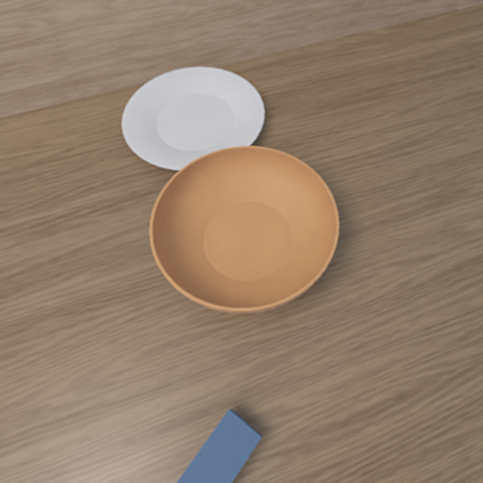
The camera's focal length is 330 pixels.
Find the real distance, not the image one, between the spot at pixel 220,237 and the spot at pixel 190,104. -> 201 millimetres
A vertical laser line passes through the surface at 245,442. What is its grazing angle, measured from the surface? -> 90°
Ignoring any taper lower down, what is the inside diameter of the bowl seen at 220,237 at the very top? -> 168 millimetres
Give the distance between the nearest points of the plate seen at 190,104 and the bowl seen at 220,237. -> 16 millimetres
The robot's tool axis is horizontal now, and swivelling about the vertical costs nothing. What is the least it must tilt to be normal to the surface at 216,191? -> 60°
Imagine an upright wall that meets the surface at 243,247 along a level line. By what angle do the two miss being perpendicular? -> 0°
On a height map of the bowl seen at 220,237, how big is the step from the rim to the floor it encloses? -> 42 millimetres
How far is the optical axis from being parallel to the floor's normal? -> 27°
